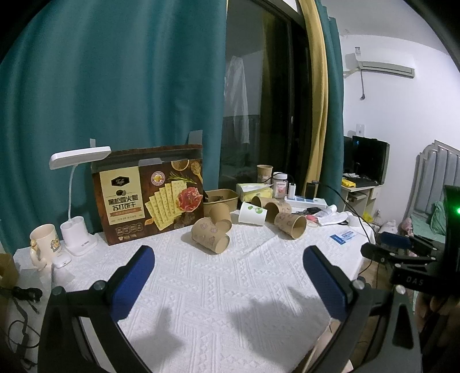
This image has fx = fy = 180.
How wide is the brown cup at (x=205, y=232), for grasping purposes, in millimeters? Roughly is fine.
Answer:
61 mm
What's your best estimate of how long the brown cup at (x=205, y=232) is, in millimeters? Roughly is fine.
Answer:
106 mm
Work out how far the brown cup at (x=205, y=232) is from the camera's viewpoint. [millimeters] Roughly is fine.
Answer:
446 mm
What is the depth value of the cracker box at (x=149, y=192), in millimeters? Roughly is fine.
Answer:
470 mm
